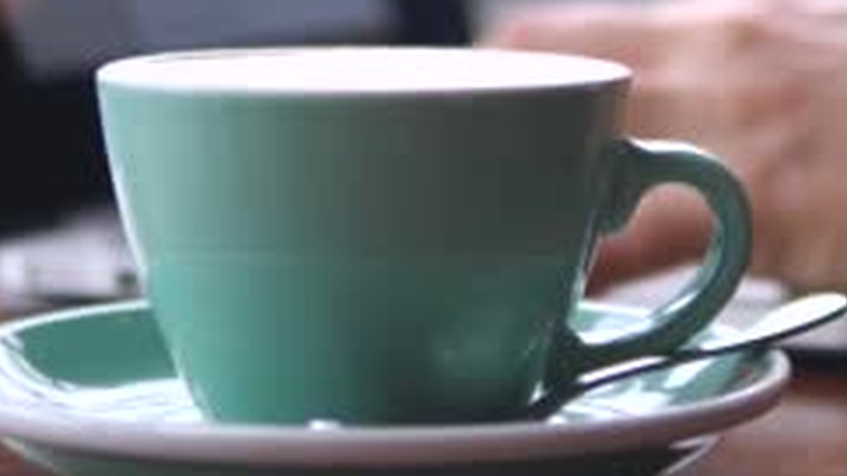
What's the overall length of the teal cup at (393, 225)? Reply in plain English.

The longest visible dimension of the teal cup at (393, 225) is 4.1 inches.

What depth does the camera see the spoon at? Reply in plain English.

The spoon lies at roughly 26.4 inches from the camera.

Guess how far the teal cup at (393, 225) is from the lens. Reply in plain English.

The camera is separated from the teal cup at (393, 225) by 24.8 inches.

